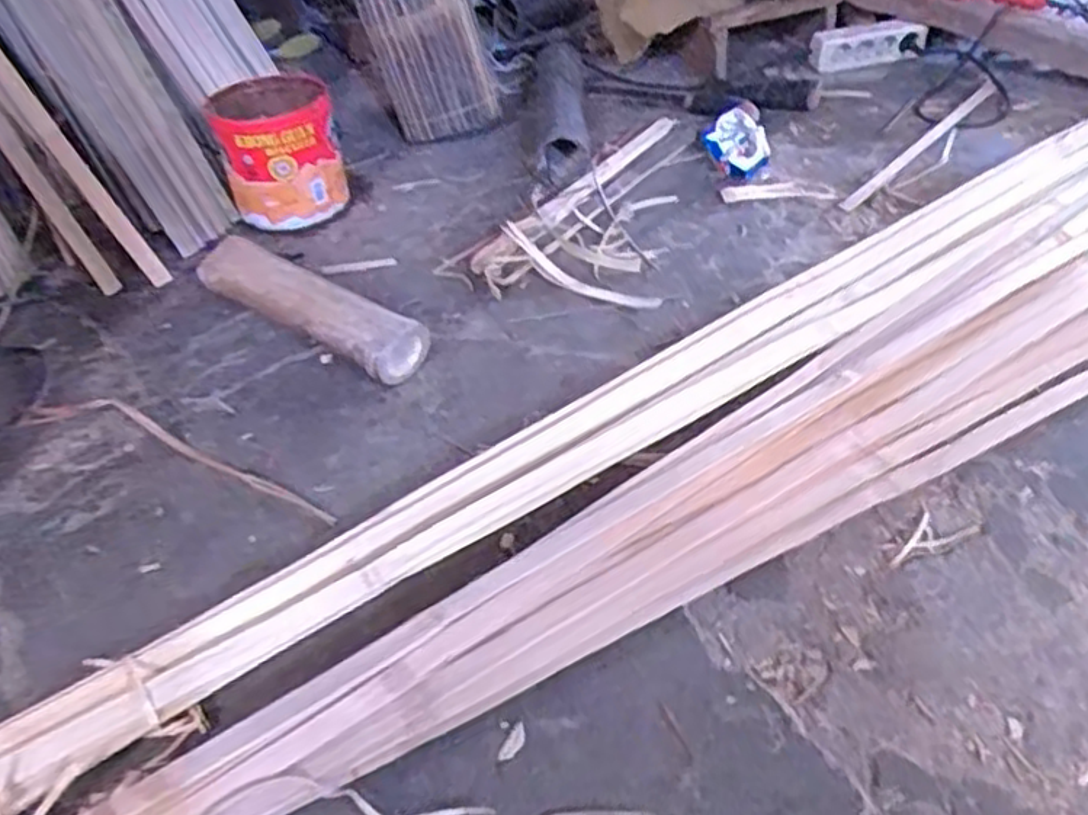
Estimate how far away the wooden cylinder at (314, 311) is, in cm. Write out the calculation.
Opposite edges: (206, 255), (423, 363)
Physical span ~ 27.2 cm
Span in the image = sqrt((423 - 206)**2 + (363 - 255)**2) = 242 px
Focal length ~ 890 px
Distance = focal length * physical span / span in the image = 890 * 27.2 / 242 = 100.0 cm
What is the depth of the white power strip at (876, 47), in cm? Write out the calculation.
Opposite edges: (809, 55), (927, 36)
Physical span ~ 20.2 cm
Span in the image = sqrt((927 - 809)**2 + (55 - 36)**2) = 120 px
Distance = focal length * physical span / span in the image = 890 * 20.2 / 120 = 149.8 cm
